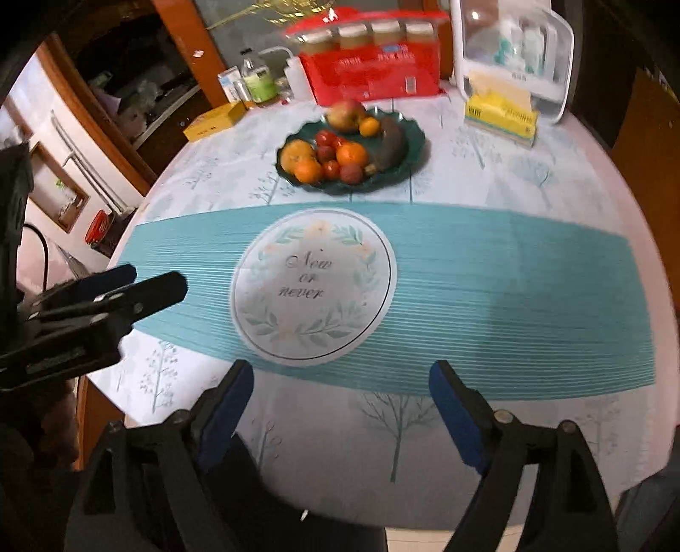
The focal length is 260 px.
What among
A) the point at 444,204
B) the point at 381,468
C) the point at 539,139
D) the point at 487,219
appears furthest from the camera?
the point at 539,139

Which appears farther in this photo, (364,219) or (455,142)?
(455,142)

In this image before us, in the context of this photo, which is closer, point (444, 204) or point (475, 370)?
point (475, 370)

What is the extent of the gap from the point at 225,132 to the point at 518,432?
31.00 inches

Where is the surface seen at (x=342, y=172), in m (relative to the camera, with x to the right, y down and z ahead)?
(0.002, -0.157, 0.314)

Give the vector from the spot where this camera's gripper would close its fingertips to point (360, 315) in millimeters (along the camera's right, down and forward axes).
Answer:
(19, -13, 133)

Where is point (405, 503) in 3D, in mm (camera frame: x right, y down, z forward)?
(59, 191, 172)

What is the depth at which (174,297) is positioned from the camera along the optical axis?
126 mm

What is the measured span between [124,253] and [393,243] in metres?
0.574

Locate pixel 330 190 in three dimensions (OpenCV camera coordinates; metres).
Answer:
(-0.015, -0.146, 0.352)

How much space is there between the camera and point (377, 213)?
31.4 cm

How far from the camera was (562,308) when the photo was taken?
0.210 metres

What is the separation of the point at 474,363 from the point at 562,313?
125 millimetres

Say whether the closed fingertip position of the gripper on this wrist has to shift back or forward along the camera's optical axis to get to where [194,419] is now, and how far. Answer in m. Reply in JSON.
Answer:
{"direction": "back", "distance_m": 0.059}

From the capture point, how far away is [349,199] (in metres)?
0.336

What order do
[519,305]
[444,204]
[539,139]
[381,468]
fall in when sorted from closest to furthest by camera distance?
[381,468]
[519,305]
[444,204]
[539,139]

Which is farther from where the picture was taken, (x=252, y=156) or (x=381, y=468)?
(x=252, y=156)

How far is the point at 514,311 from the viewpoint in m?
0.225

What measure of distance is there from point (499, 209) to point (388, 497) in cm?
35.0

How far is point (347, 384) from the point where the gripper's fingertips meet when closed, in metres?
0.117

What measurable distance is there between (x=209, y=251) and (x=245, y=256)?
74 mm

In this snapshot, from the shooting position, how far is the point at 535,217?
264 mm

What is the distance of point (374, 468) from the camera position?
194mm

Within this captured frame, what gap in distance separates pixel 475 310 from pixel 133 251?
62.7cm

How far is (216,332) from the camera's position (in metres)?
0.291

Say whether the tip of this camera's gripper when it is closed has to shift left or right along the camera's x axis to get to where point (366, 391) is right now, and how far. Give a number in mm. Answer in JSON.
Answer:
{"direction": "right", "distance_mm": 23}

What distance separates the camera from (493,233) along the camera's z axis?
26.8 centimetres
